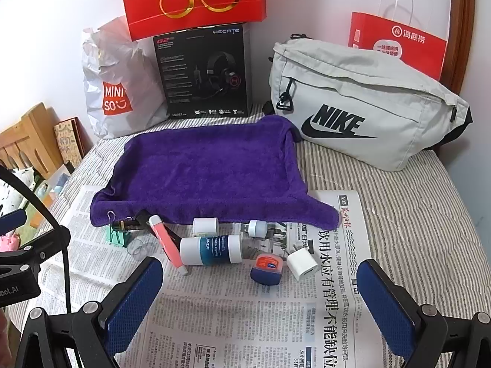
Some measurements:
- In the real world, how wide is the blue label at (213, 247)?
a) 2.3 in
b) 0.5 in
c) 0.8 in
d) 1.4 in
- d)
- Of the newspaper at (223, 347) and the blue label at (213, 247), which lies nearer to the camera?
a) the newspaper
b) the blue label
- a)
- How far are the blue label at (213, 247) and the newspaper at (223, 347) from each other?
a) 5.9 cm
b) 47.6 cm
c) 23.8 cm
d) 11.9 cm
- d)
